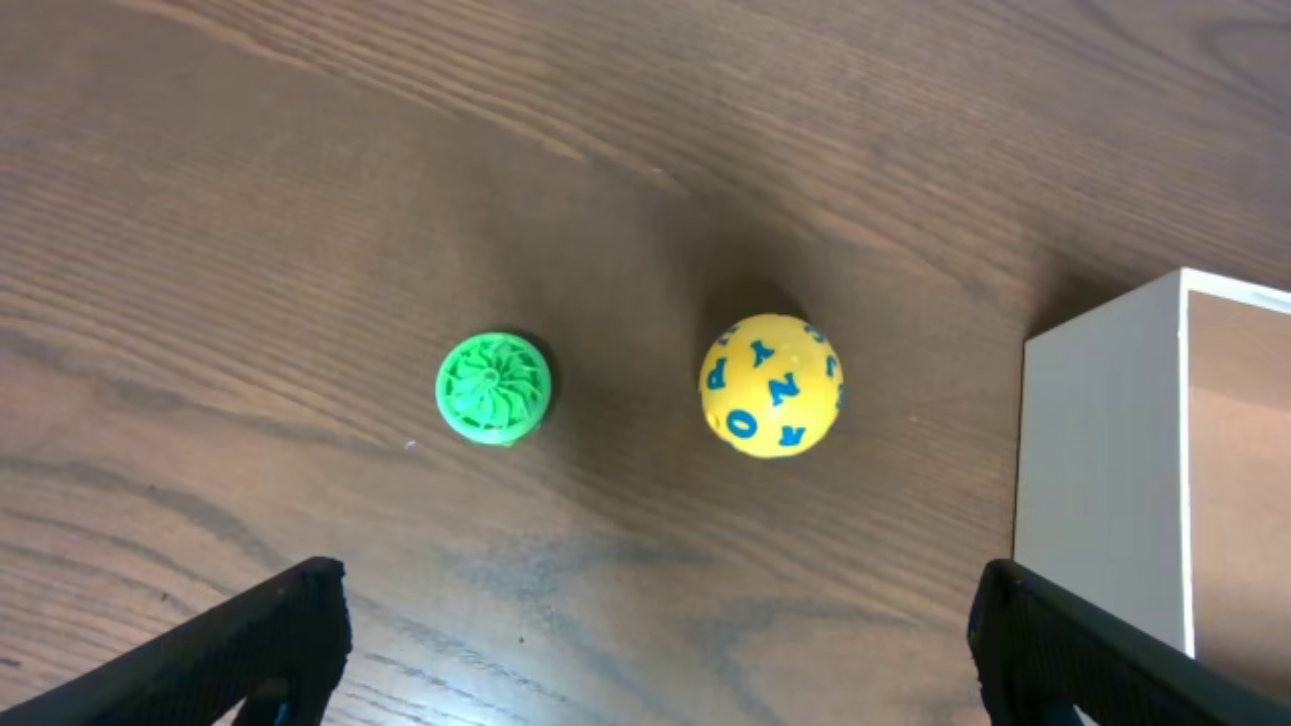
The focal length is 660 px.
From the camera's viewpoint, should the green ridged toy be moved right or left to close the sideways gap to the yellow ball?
Right.
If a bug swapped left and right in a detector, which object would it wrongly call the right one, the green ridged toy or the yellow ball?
The green ridged toy.
